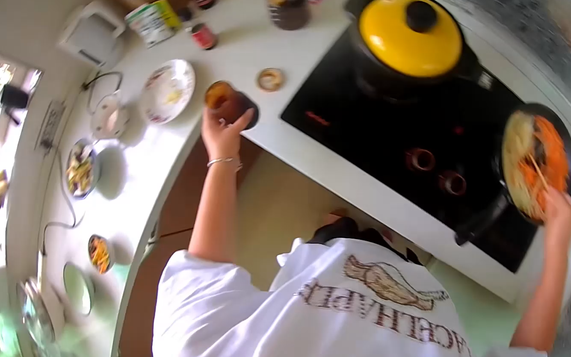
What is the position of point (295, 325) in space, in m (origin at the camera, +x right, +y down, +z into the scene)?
(0.004, 0.127, 0.205)

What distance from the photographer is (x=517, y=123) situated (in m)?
0.386

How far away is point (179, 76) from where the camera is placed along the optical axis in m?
0.583

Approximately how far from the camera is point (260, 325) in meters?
0.207

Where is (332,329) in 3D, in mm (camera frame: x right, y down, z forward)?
(38, 138, 209)

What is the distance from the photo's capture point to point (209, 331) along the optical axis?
20.1 centimetres

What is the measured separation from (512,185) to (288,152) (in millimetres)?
491

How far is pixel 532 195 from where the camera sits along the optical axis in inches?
14.88

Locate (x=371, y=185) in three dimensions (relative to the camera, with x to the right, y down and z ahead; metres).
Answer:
(0.180, 0.014, 0.531)

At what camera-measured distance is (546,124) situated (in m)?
0.370

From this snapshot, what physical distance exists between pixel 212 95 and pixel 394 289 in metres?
0.398

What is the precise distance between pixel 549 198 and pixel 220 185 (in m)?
0.547

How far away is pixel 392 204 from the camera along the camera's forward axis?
52.4 cm

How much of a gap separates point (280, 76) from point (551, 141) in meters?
0.670

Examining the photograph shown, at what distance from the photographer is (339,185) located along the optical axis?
0.543 metres

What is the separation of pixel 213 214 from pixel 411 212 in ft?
1.305

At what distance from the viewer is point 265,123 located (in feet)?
1.878
